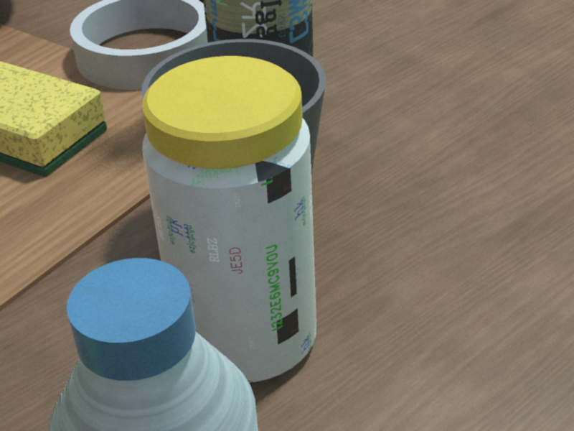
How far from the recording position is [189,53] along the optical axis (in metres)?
0.457

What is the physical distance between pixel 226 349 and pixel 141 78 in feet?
0.845

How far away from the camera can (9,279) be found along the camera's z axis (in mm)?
452

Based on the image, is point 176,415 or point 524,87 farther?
point 524,87

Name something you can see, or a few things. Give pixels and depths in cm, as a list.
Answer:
- jar (236, 205): 33.3 cm

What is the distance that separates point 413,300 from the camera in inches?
17.02

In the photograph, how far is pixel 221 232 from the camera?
13.38 inches

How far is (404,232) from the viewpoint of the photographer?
0.471m

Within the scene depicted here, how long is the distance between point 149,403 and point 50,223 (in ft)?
0.897

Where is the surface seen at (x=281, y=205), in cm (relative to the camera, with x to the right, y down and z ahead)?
(-0.2, -0.4, 34.1)

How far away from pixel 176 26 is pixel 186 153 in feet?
1.130

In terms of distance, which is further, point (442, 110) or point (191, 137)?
point (442, 110)

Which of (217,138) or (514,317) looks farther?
(514,317)

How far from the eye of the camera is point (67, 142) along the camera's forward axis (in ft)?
1.720

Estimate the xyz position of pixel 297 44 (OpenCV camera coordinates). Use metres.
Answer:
(0.006, -0.094, 0.515)

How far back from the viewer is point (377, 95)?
0.576m

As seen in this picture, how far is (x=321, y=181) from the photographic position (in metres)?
0.508

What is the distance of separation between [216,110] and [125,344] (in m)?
0.131
